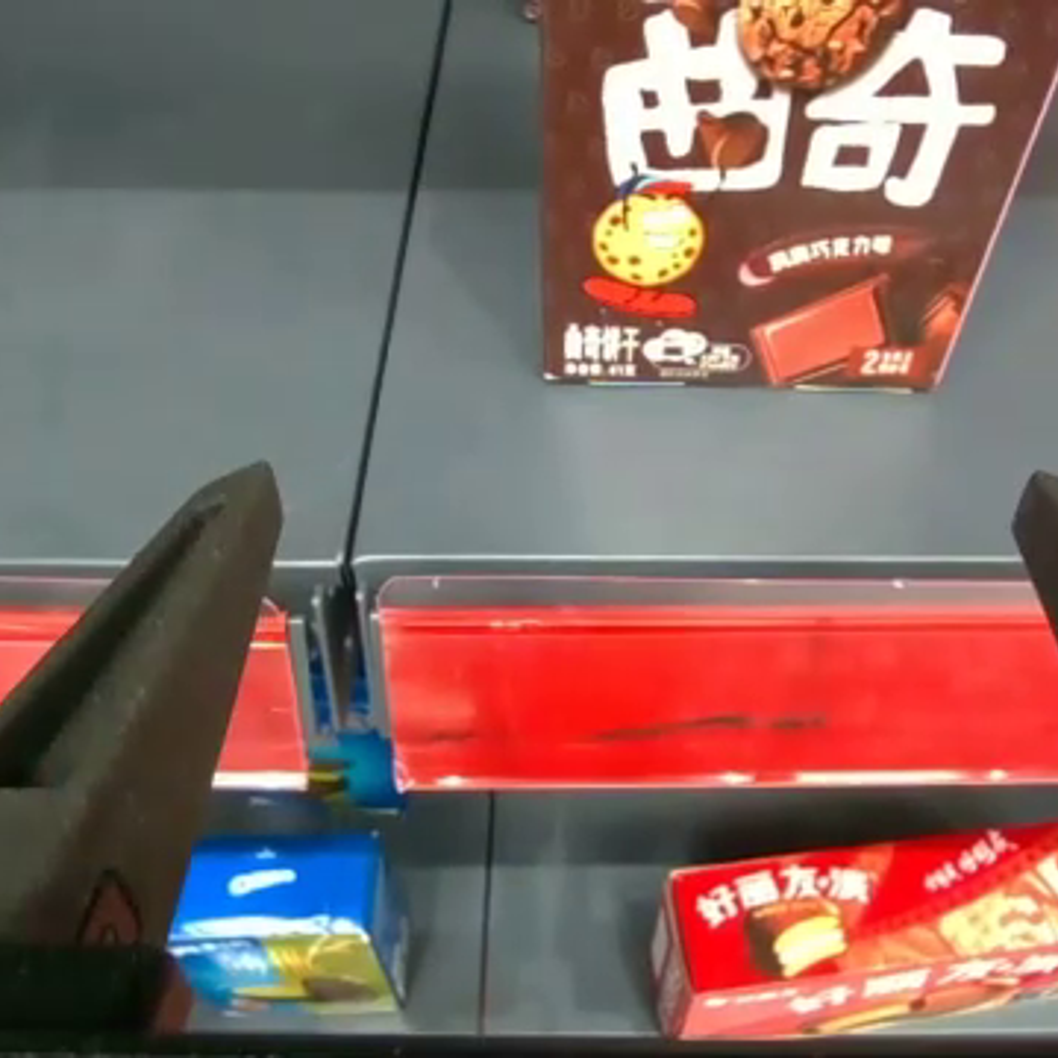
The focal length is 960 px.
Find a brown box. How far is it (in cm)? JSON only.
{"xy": [789, 136], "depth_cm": 20.5}
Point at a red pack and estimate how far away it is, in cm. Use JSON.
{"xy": [847, 938], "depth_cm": 48.6}
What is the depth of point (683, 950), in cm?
48.7
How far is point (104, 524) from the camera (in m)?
0.21
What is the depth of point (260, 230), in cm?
27.8
